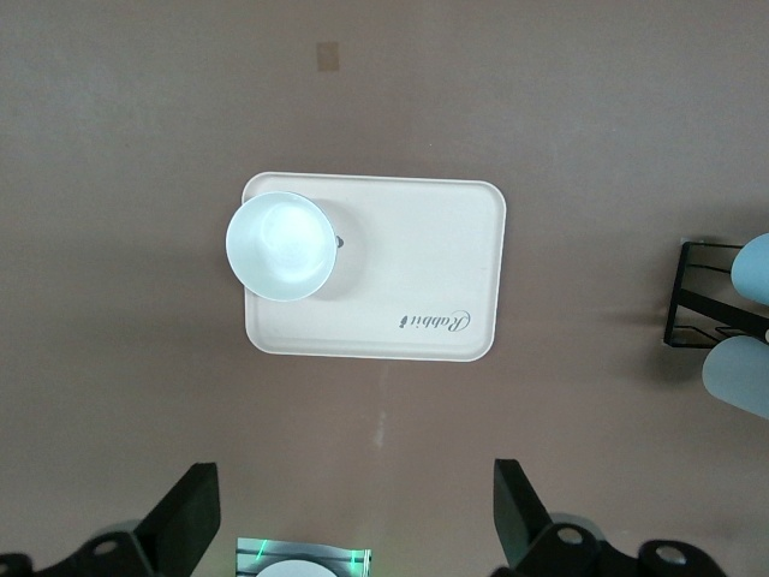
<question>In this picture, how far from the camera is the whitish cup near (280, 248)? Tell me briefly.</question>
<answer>Roughly 21.4 in.</answer>
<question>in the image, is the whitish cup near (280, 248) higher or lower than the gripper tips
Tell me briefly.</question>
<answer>In the image, the whitish cup near (280, 248) appears higher than the gripper tips.</answer>
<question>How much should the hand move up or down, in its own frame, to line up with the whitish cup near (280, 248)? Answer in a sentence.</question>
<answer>The gripper should go 3.2 in up.</answer>
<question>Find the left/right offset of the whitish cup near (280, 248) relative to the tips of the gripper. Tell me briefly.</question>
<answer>Something like 4.6 in left.</answer>
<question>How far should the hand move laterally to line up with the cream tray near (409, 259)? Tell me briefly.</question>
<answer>Best guess: 1.4 in right.</answer>
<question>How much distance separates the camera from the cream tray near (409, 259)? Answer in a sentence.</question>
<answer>Its depth is about 22.1 in.</answer>
